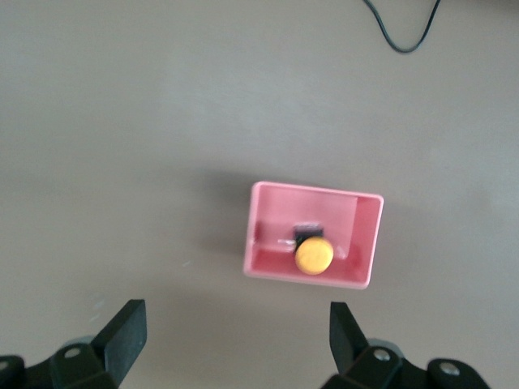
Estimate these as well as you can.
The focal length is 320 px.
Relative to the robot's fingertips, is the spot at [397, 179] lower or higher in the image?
Higher
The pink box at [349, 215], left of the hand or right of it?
Right
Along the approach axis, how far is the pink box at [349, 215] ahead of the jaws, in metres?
0.258 metres
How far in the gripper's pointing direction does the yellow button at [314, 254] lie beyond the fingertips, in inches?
6.8 inches
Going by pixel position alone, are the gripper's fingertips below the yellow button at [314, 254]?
Yes
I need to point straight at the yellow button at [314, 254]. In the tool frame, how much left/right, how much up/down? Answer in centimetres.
Right by 6.9 centimetres, then down by 2.4 centimetres
